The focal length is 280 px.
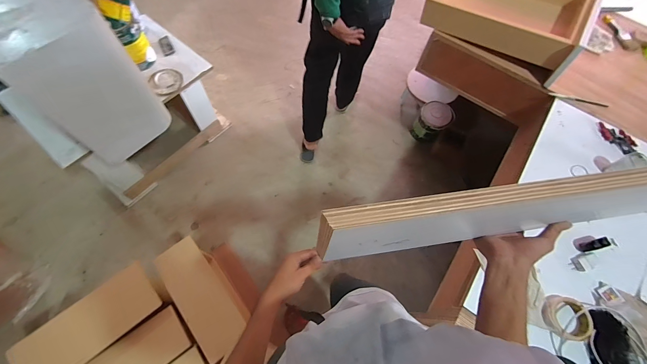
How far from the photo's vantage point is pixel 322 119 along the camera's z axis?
162.2cm

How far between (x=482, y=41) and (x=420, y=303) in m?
1.249

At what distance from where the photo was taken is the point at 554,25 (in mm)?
1104

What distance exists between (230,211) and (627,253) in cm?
156.8

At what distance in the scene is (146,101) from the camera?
41.51 inches

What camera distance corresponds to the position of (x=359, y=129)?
185.4 cm

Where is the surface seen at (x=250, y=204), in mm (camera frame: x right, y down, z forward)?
(-413, 129, 1595)

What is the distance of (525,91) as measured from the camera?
105.1 cm

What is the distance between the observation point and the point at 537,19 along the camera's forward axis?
1160 mm

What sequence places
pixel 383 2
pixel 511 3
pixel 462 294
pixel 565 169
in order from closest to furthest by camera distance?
pixel 462 294 < pixel 565 169 < pixel 383 2 < pixel 511 3

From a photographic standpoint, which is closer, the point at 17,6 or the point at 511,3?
the point at 17,6

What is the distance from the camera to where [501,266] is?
43.8 cm

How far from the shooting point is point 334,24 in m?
1.042

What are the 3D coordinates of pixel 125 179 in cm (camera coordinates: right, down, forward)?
(-107.9, -1.6, 153.1)

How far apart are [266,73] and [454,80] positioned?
4.454ft

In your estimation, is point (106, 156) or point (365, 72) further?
point (365, 72)

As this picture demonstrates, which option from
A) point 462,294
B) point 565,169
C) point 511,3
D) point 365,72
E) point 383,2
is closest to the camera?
point 462,294

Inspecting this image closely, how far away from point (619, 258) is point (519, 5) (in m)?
1.032

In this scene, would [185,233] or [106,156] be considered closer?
[106,156]

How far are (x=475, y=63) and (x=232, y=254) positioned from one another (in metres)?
1.407

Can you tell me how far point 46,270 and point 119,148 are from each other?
75.2cm

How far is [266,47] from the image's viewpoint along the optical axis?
216.5 cm

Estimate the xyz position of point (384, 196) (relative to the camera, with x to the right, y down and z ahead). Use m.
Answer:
(0.362, 0.088, 1.661)
